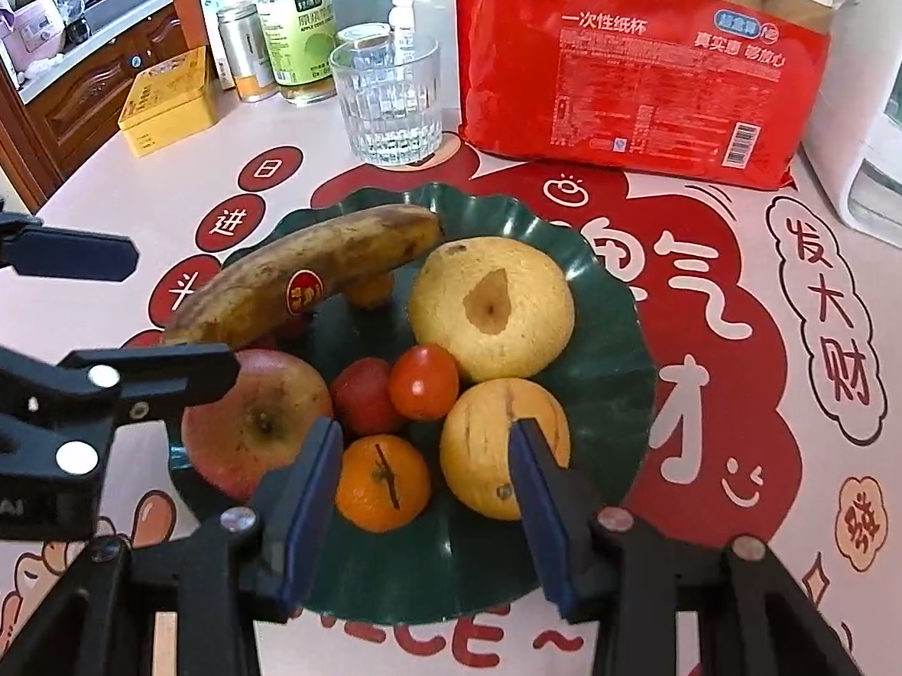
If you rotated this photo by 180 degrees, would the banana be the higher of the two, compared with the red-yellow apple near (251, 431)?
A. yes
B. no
B

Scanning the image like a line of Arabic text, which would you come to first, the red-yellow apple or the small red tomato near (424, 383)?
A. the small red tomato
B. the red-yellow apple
A

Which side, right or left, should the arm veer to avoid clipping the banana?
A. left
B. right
B

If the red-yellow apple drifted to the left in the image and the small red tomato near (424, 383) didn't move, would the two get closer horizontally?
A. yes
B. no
B

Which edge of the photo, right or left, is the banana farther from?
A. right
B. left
A

